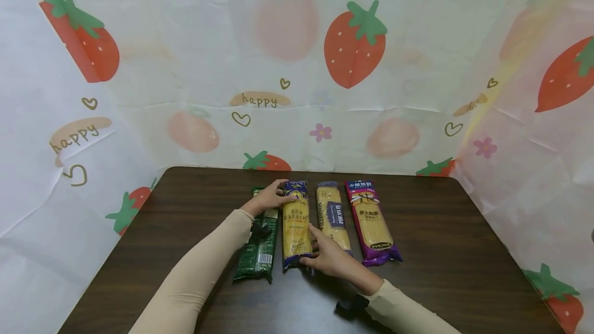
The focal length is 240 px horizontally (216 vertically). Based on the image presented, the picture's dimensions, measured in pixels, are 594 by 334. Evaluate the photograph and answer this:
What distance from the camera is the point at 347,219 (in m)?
0.698

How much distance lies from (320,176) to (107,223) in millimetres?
627

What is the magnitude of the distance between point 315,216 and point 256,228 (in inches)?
8.11

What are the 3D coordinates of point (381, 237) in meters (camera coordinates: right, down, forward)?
(0.208, 0.199, 0.606)

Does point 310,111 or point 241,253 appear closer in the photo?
point 241,253

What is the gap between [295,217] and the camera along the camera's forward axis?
2.087 ft

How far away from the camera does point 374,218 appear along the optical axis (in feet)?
2.160

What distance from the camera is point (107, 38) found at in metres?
0.492

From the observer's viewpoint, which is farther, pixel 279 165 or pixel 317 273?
pixel 279 165

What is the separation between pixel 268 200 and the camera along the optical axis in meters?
0.619

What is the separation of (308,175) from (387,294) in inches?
20.54

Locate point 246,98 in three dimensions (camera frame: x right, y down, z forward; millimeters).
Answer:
(-140, -202, 627)

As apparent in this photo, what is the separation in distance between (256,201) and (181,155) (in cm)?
37.1

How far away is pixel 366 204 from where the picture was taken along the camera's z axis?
69.5 cm

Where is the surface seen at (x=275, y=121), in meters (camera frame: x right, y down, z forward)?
(-0.071, -0.146, 0.689)

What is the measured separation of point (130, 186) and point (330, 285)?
58.4cm

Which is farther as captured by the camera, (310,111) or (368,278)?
(310,111)

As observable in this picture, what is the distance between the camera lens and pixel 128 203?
25.43 inches

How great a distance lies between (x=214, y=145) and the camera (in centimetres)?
75.4

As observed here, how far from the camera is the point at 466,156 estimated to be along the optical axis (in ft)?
2.569

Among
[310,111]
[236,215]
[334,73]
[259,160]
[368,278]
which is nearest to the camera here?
[368,278]

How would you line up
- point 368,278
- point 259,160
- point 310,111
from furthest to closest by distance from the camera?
point 259,160, point 310,111, point 368,278

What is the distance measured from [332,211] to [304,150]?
238 mm
